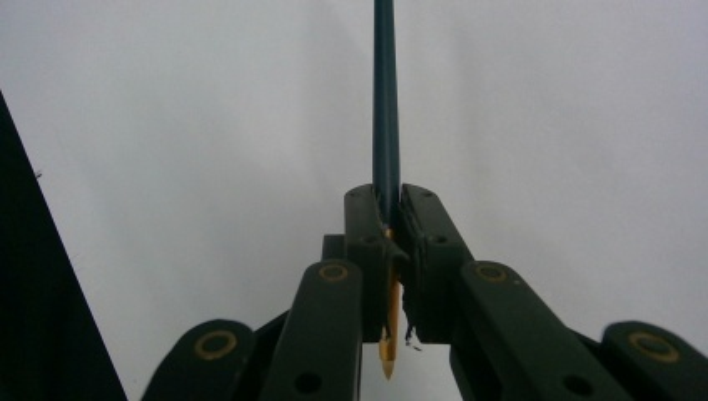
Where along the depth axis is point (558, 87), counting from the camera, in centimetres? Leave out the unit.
17

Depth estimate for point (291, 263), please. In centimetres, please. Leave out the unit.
17

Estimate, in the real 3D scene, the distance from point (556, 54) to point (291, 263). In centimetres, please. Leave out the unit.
16

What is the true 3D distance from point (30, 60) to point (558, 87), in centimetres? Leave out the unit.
27

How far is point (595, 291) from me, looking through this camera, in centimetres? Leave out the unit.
16

